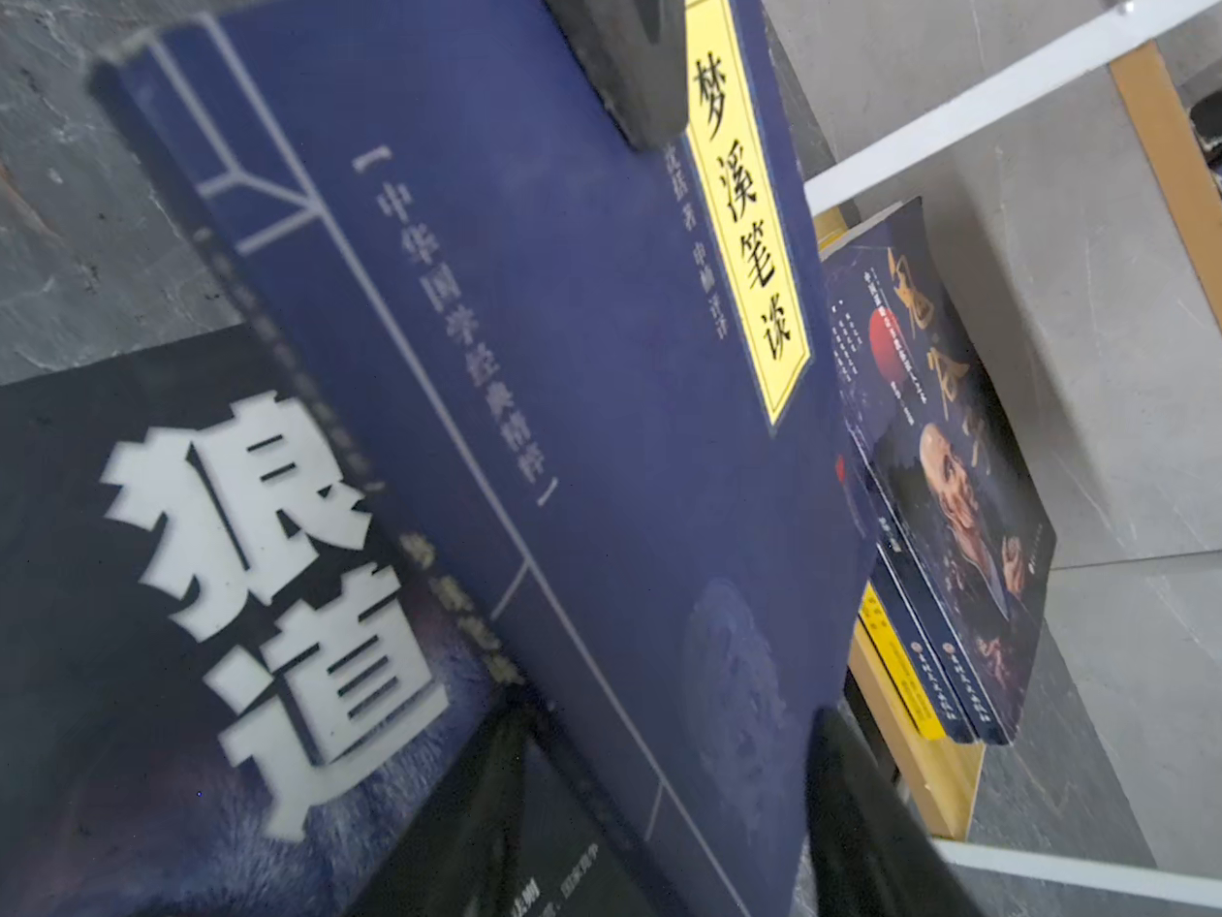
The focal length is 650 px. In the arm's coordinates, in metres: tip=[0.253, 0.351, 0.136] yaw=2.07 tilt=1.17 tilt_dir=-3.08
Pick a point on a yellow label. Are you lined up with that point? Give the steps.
Yellow label: at (723, 126)
Where the gripper would land, going straight down: (364, 744)
Gap right in the picture ≈ 0.003 m
Gap up in the picture ≈ 0.114 m
Picture right, in the arm's axes = (cos(yaw), sin(yaw)) = (cos(2.07), sin(2.07)) = (-0.479, 0.878)
Picture up, in the arm's axes = (-sin(yaw), cos(yaw)) = (-0.878, -0.479)
Move = gap right · picture right + gap up · picture up = 0.003 · (-0.479, 0.878) + 0.114 · (-0.878, -0.479) = (-0.102, -0.052) m
Goal = tip + move = (0.253, 0.351) + (-0.102, -0.052) = (0.151, 0.299) m
Length of the move = √((-0.102)² + (-0.052)²) = 0.114 m
Lined up (within 0.02 m)? 0.114 ≥ 0.02, so no
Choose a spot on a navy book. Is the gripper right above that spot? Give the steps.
Navy book: at (924, 408)
Where the gripper would land, going straight down: (364, 744)
Gap right in the picture ≈ 0.200 m
Gap up in the picture ≈ 0.133 m
Picture right, in the arm's axes = (cos(yaw), sin(yaw)) = (cos(2.07), sin(2.07)) = (-0.479, 0.878)
Picture up, in the arm's axes = (-sin(yaw), cos(yaw)) = (-0.878, -0.479)
Move = gap right · picture right + gap up · picture up = 0.200 · (-0.479, 0.878) + 0.133 · (-0.878, -0.479) = (-0.213, 0.112) m
Goal = tip + move = (0.253, 0.351) + (-0.213, 0.112) = (0.040, 0.463) m
Length of the move = √((-0.213)² + 0.112²) = 0.241 m
Lined up (within 0.02 m)? 0.241 ≥ 0.02, so no
